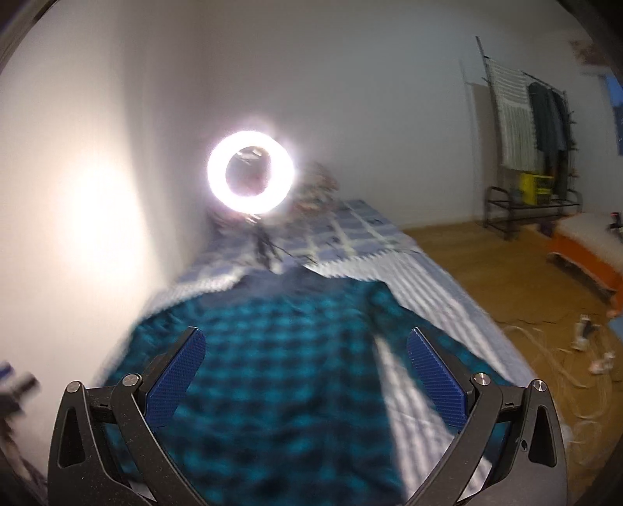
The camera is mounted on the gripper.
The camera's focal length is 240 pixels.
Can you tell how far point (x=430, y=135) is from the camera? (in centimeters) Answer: 184.7 centimeters
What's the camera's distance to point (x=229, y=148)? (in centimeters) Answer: 78.4 centimeters
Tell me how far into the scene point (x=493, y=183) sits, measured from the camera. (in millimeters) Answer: 2009 millimeters
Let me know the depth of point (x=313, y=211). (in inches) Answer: 53.8 inches
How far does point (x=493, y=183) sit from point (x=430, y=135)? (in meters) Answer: 1.003 meters
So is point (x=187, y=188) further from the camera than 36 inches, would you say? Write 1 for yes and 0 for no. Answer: 1
